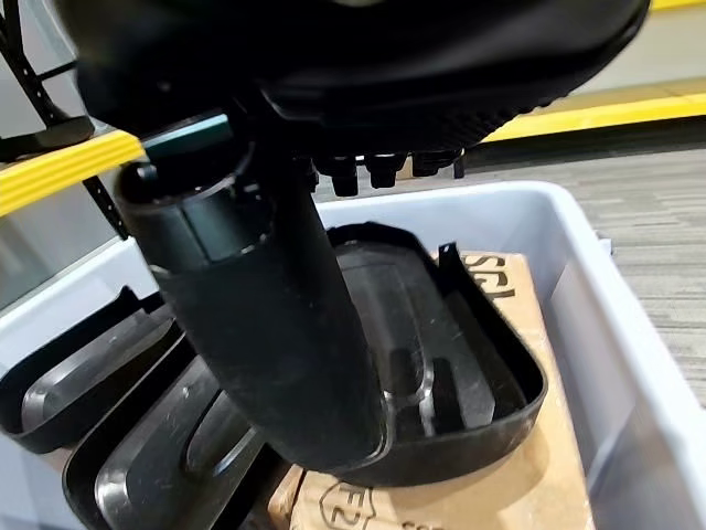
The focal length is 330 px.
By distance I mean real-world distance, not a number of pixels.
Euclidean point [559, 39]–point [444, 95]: 1.5 centimetres.
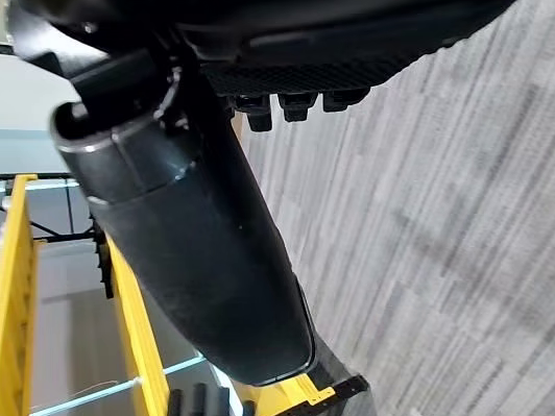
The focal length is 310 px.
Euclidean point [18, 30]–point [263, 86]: 4.4 centimetres.
